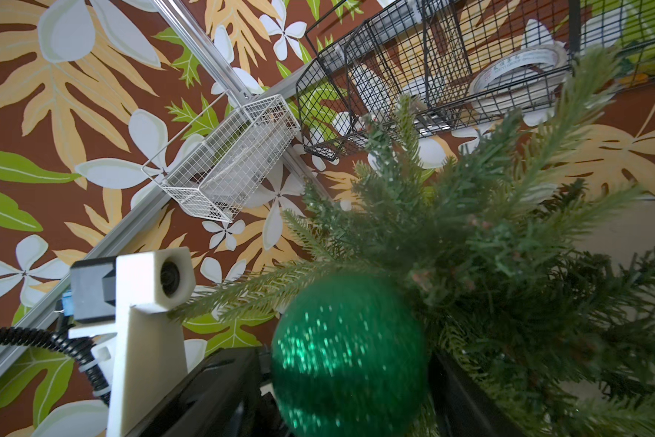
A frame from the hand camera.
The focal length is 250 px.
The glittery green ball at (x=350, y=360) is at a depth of 0.074 m.
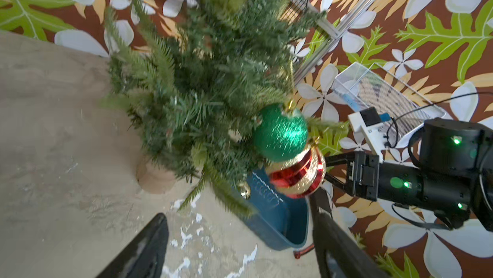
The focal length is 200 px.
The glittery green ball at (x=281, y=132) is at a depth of 0.187 m.
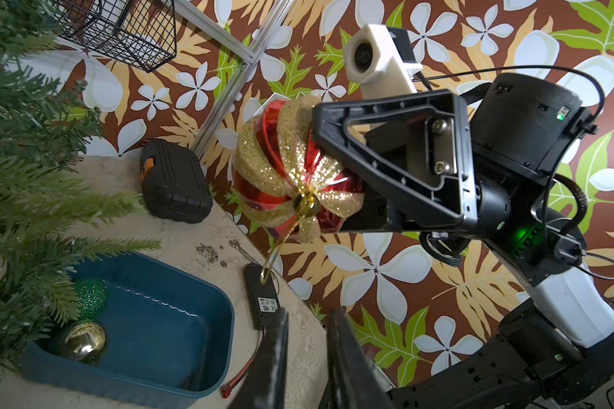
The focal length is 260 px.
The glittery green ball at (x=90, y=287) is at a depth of 0.334 m.
